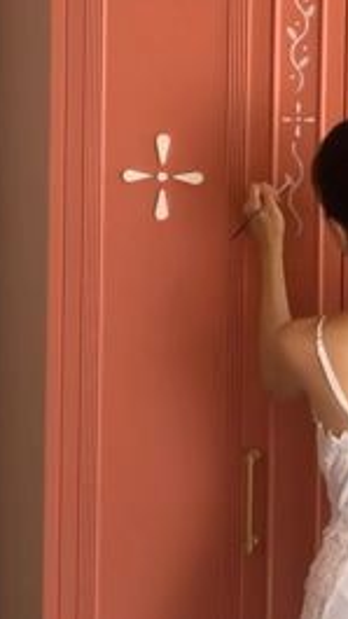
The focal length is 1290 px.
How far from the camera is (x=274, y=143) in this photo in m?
2.07

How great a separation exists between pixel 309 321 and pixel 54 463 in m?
0.62

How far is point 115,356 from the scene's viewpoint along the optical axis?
2235 millimetres

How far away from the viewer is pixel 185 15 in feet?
6.91

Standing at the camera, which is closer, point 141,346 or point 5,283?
point 141,346

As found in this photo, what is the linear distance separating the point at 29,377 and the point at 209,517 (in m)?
0.70

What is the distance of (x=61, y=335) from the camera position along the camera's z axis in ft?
7.45

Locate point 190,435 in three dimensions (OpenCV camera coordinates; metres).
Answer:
(0.03, 0.21, 2.20)

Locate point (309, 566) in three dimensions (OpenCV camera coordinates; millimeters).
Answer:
(217, 410, 2150)

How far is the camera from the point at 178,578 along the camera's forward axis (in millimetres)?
2247

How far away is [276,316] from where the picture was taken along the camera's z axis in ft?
6.47

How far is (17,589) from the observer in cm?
285

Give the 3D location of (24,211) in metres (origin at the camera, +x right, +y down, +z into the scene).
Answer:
(-0.32, -0.21, 2.75)

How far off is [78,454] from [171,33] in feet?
2.44

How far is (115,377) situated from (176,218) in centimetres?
30

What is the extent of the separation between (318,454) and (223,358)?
248 millimetres

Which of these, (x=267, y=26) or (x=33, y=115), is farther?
(x=33, y=115)

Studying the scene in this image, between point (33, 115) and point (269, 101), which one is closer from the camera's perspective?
point (269, 101)

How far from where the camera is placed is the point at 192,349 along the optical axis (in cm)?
218

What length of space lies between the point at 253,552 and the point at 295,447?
195 mm

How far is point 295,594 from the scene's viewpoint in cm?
217
